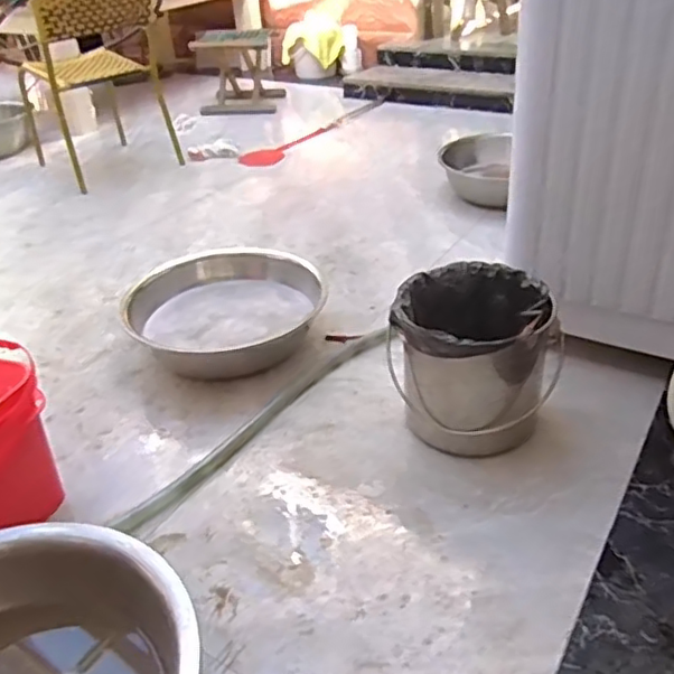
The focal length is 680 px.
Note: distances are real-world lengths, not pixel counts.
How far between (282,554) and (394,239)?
3.124 ft

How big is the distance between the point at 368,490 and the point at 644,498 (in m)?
0.390

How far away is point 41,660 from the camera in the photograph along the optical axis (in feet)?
2.451

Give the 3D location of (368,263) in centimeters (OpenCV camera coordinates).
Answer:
(7.5, -17.2, 160.3)

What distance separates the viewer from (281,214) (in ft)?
6.373

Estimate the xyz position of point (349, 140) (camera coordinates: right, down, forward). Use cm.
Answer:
(4.8, -72.6, 253.1)

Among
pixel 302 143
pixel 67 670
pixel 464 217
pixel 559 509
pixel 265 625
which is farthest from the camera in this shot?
pixel 302 143

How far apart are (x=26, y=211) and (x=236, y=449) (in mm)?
1311

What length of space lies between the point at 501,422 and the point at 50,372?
851mm

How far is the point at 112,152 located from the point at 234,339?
5.150 feet

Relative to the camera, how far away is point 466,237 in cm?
170.4

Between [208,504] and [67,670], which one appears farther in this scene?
[208,504]

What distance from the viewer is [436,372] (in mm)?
1047

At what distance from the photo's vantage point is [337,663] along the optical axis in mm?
790

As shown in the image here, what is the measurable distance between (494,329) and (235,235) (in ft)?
2.874

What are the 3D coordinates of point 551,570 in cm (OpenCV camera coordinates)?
(27.8, 30.2, 88.7)

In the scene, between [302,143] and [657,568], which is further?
[302,143]

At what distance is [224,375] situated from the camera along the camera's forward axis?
127.4 cm

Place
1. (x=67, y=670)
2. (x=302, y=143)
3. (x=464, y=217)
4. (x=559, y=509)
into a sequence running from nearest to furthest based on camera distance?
(x=67, y=670) < (x=559, y=509) < (x=464, y=217) < (x=302, y=143)

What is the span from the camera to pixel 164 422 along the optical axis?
119.6 centimetres

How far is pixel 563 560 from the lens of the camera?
0.898 meters

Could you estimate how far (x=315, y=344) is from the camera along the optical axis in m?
1.349

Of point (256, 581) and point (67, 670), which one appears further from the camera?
point (256, 581)
